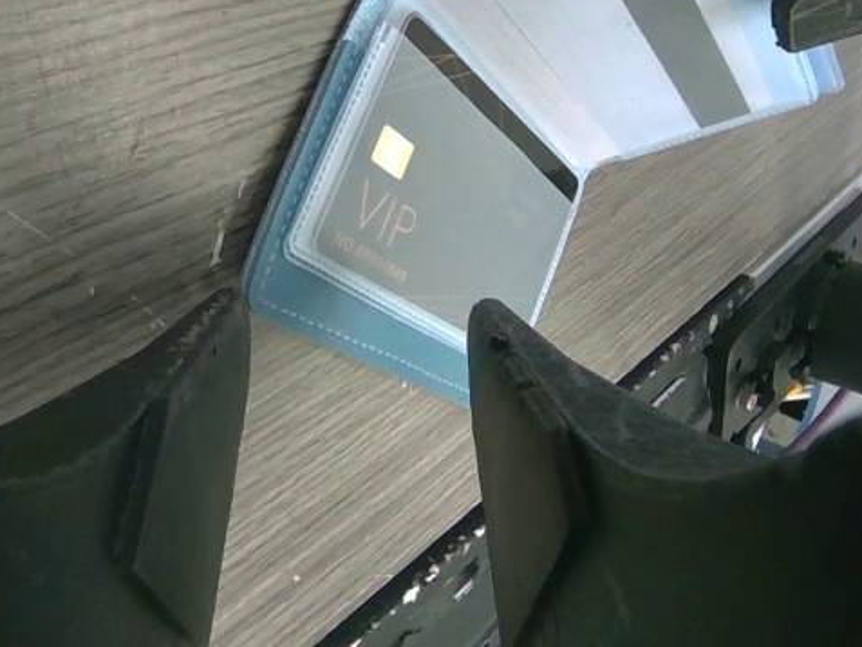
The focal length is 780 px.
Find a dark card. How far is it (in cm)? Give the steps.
Pixel: (450, 196)
Endpoints: (410, 303), (497, 96)
Span in the image = √((497 - 410)² + (303 - 96)²) = 225 px
Physical span ≈ 5.3 cm
Depth = focal length × physical span / span in the image = 780 × 5.3 / 225 = 18.4 cm
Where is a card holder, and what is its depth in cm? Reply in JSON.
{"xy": [557, 46], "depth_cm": 17.8}
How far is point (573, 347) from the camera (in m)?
0.256
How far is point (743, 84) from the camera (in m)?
0.172
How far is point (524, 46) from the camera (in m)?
0.178
